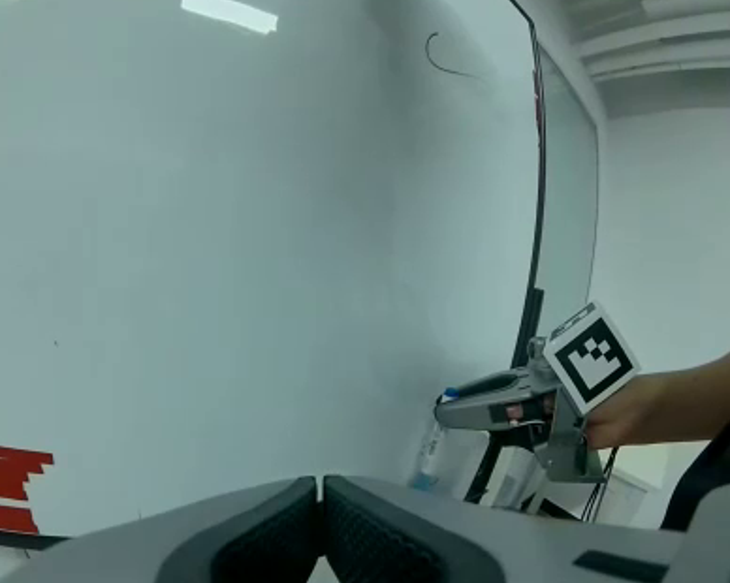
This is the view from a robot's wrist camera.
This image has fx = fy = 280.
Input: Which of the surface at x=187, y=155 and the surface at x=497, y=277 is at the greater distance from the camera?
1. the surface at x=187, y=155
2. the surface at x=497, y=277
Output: 2
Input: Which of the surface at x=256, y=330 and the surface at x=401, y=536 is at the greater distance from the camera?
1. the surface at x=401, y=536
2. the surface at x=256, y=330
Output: 2
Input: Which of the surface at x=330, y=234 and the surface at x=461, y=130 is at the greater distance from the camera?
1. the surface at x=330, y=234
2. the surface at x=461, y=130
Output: 2
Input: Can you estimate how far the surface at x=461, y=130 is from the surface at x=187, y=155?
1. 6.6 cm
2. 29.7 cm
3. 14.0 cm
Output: 2
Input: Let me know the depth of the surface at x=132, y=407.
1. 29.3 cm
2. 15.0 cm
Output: 2
